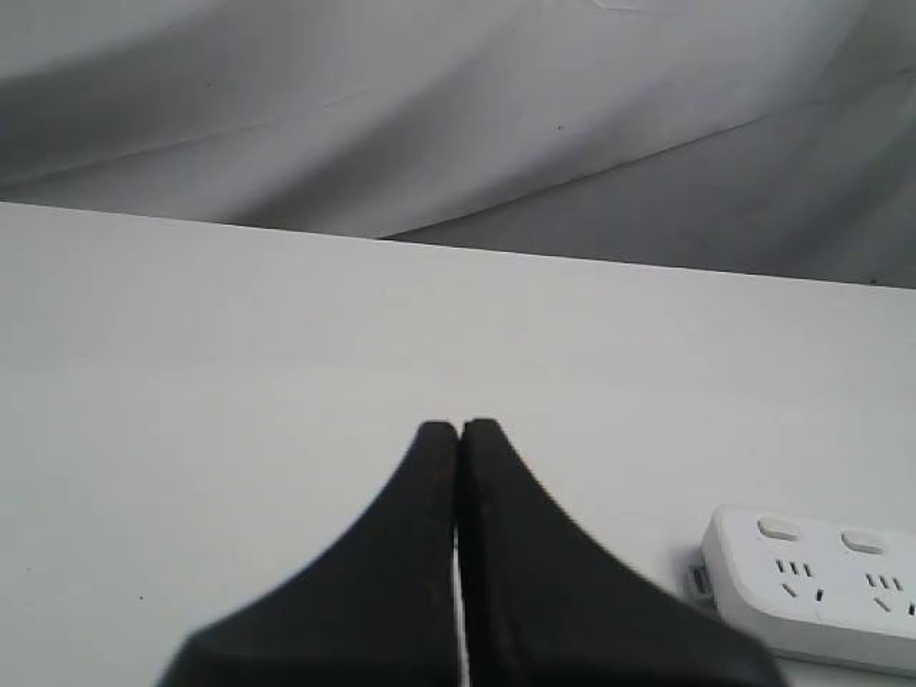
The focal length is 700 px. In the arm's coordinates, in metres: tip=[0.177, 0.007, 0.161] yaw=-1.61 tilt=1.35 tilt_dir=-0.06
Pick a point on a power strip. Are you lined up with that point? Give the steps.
Power strip: pixel (815, 580)
Going straight down, the gripper lands: below the picture
Error right in the picture ≈ 0.182 m
Error up in the picture ≈ 0.123 m
Picture right, in the arm's axes = (cos(yaw), sin(yaw)) = (cos(-1.61), sin(-1.61)) = (-0.039, -0.999)
Picture up, in the arm's axes = (-sin(yaw), cos(yaw)) = (0.999, -0.039)
Move = error right × picture right + error up × picture up = 0.182 × (-0.039, -0.999) + 0.123 × (0.999, -0.039) = (0.116, -0.187) m
Goal = tip + move = (0.177, 0.007) + (0.116, -0.187) = (0.293, -0.180) m
Length of the move = √(0.116² + (-0.187)²) = 0.220 m
Lined up (within 0.02 m)? 0.220 ≥ 0.02, so no
